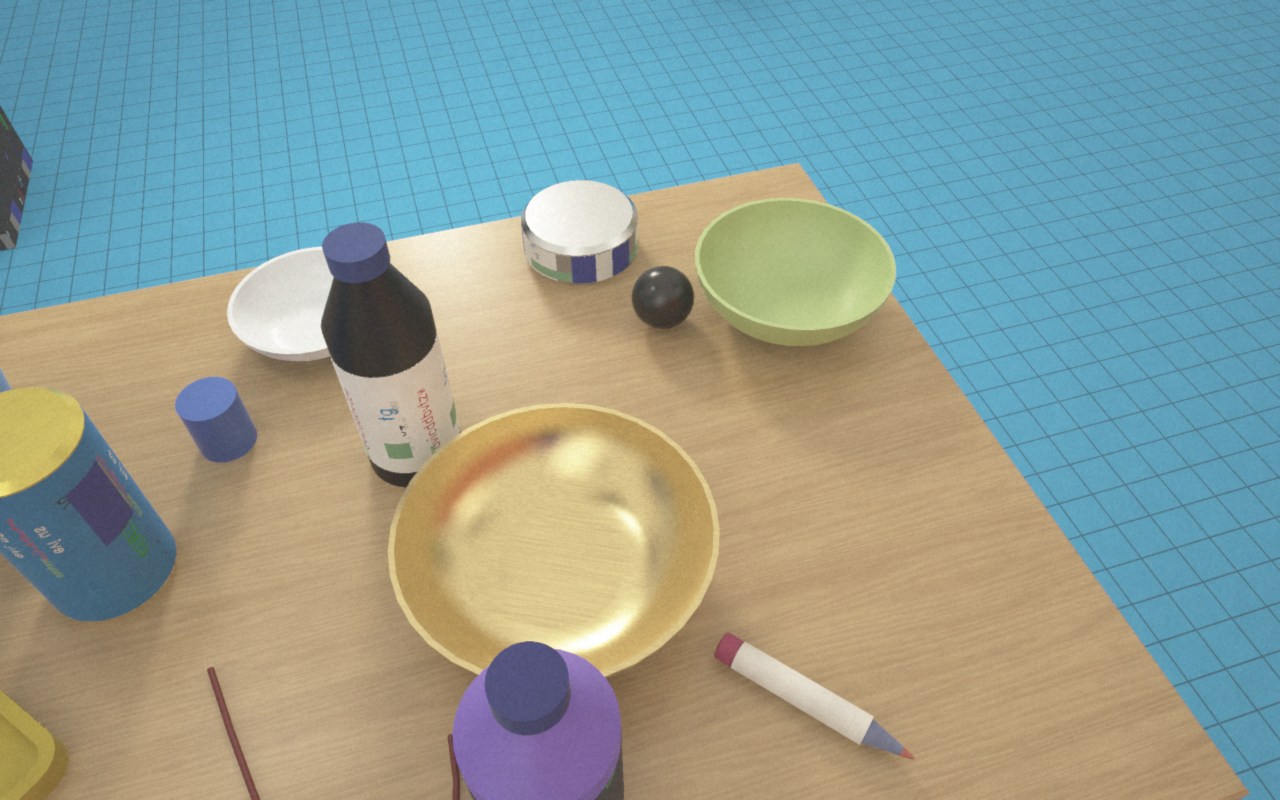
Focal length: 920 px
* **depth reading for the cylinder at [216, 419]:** 21.2 inches
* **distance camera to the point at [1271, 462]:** 51.9 inches
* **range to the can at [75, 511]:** 17.1 inches
